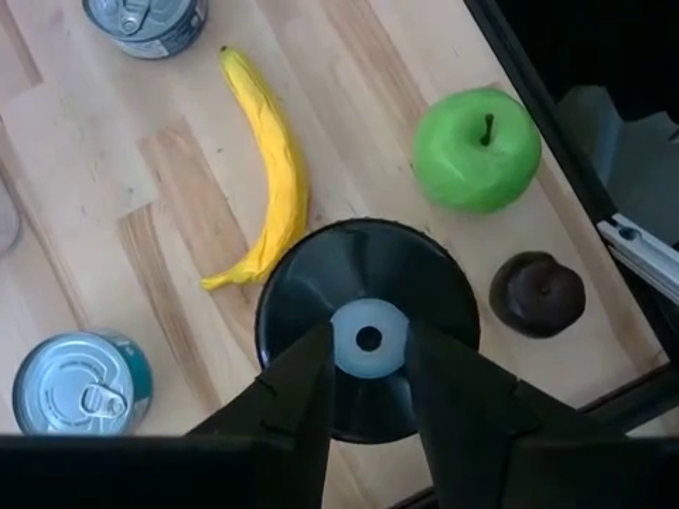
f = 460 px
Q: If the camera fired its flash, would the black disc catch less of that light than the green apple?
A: no
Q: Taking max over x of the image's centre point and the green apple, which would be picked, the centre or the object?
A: the object
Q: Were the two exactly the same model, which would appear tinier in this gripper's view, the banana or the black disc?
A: the banana
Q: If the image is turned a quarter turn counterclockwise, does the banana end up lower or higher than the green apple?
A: lower
